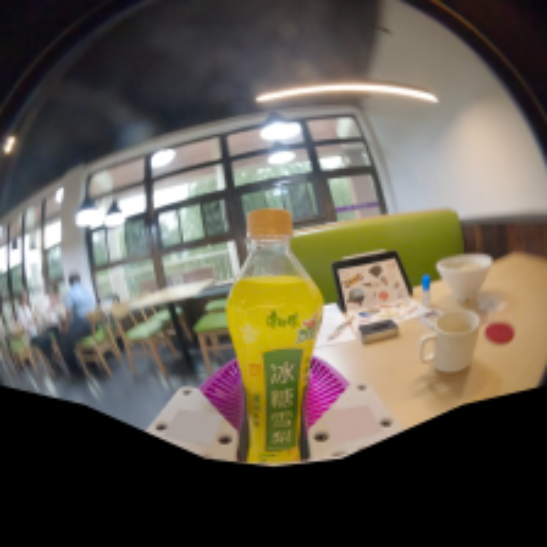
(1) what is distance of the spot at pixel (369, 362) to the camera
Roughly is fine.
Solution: 1 foot
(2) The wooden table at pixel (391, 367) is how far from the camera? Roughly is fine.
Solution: 1 foot
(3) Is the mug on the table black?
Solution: No, the mug is white.
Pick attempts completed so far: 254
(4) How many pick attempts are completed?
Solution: 254 pick attempts have been completed so far.
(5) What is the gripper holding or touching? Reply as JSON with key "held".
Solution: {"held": "bottle of yellow drink with an orange cap"}
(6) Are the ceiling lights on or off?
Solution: The ceiling lights are on.
